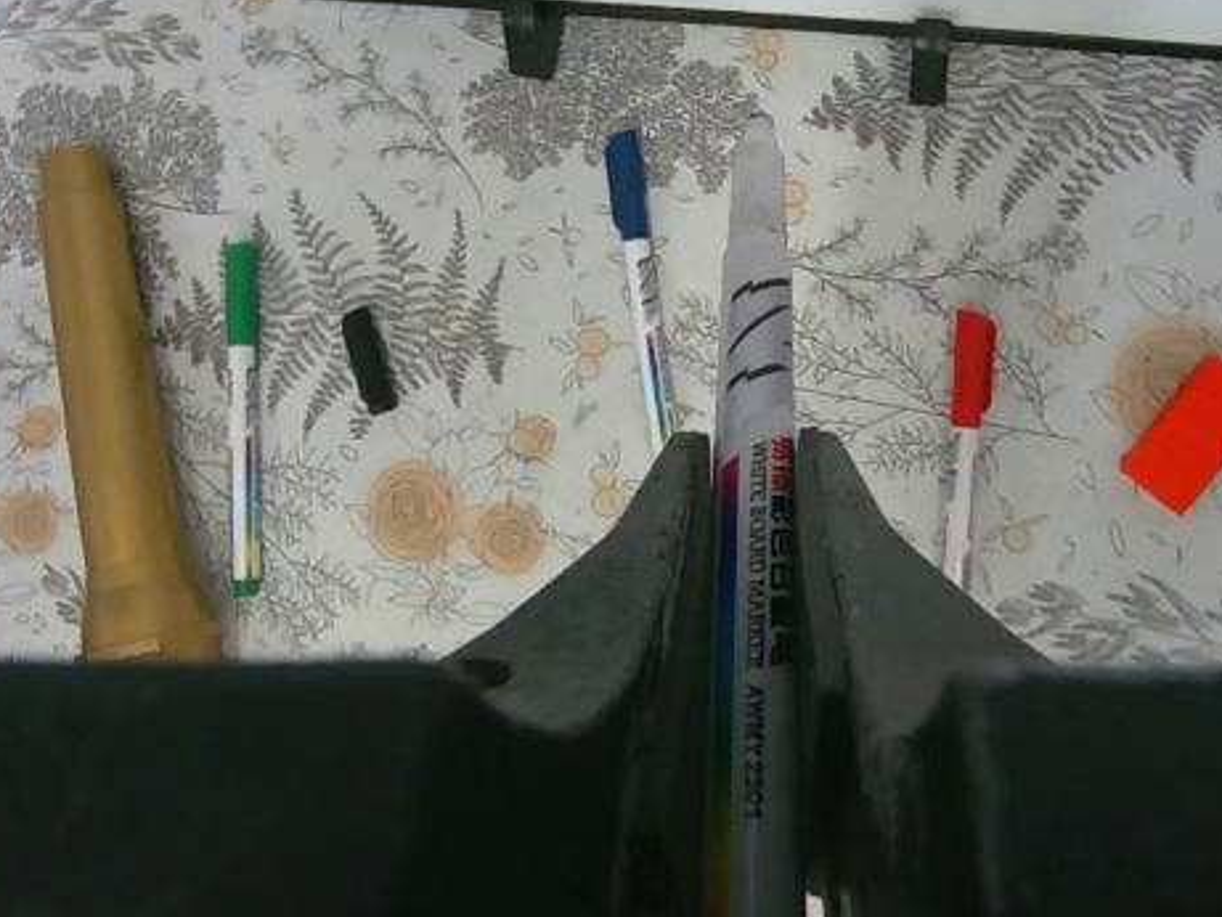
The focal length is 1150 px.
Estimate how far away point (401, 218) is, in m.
0.459
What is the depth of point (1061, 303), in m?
0.412
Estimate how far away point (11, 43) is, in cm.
49.7
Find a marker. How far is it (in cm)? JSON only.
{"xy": [239, 269], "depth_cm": 46.1}
